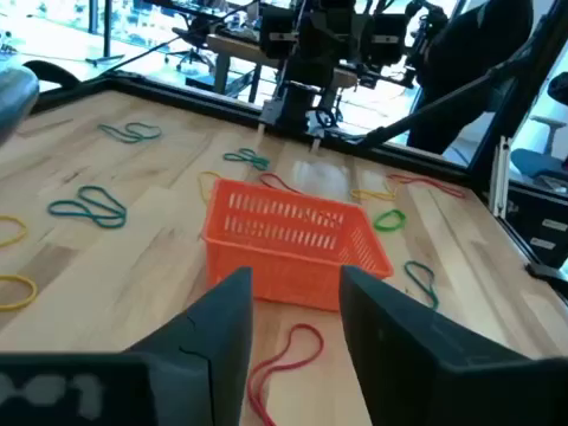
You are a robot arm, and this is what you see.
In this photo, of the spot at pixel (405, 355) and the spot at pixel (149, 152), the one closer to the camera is the spot at pixel (405, 355).
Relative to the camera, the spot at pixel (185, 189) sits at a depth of 45.6 centimetres.
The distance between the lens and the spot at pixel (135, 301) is 28.5 centimetres.
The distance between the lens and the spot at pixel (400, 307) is 7.9 centimetres.
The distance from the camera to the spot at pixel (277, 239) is 39.9 centimetres.
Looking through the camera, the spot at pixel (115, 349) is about 24.5 centimetres away.
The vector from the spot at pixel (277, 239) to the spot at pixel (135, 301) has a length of 16.1 centimetres.
